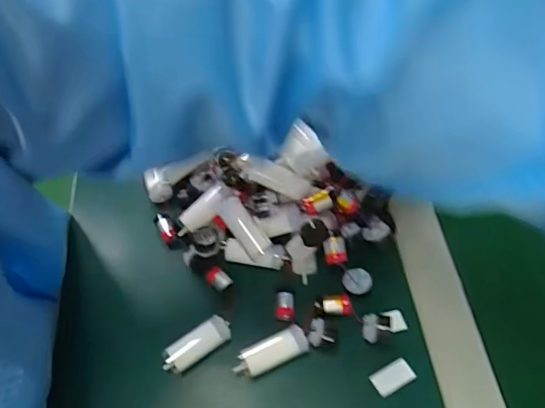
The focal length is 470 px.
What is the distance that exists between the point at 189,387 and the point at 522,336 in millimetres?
366

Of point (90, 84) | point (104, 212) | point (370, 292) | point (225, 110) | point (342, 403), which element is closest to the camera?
point (90, 84)

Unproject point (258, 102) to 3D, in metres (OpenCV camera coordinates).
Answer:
(-0.007, -0.047, 0.217)

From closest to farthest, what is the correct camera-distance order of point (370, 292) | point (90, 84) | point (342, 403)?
point (90, 84) < point (342, 403) < point (370, 292)

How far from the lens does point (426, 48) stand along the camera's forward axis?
201 mm

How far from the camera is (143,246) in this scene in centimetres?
46.9

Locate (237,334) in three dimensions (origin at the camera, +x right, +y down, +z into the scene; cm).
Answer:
(-2.7, 10.3, 37.0)

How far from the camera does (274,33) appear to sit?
0.208 metres

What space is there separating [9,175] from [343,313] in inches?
10.14

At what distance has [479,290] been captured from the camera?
0.526 m

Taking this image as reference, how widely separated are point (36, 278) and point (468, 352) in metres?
0.356

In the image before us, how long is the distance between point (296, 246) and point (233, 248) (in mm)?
63

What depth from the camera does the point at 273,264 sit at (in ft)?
1.316

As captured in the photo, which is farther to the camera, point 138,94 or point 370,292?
point 370,292

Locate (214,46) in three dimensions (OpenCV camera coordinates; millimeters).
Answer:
(-25, -69, 204)

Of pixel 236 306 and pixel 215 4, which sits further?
pixel 236 306

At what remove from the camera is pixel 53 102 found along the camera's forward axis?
7.51 inches

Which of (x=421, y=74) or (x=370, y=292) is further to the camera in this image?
(x=370, y=292)

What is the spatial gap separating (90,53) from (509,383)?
21.21 inches

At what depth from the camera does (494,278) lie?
0.520 m

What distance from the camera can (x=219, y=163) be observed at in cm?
38.9

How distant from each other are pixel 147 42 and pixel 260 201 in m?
0.193

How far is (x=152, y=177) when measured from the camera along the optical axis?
421 mm
